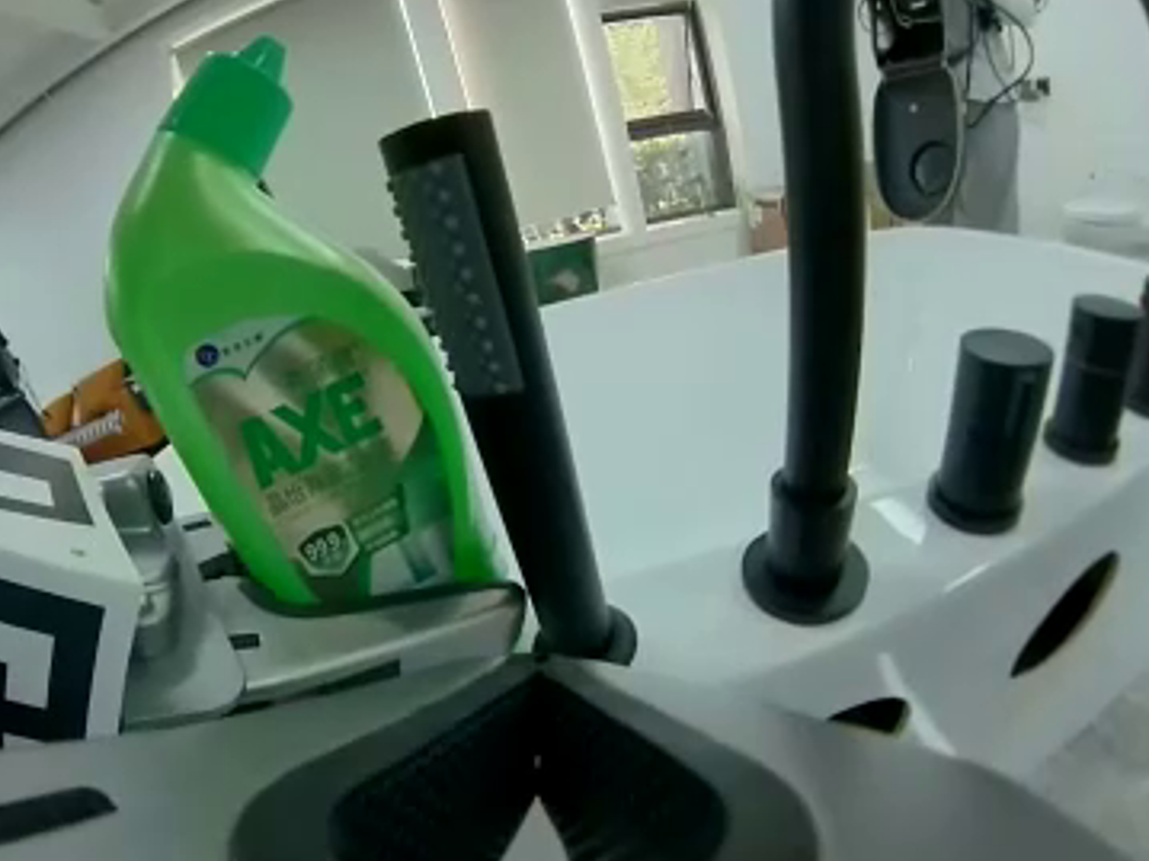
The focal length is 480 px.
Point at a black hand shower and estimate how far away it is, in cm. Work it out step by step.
Pixel: (488, 369)
Edge pixels: (467, 406), (556, 381)
Size in pixels = sqrt((556 - 467)^2 + (406 - 381)^2) = 92 px
Actual size ≈ 2.4 cm
Depth = focal length * actual size / size in pixels = 480 * 2.4 / 92 = 12.5 cm
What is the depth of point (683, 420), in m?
0.72
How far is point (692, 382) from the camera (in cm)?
74.3
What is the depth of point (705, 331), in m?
0.76
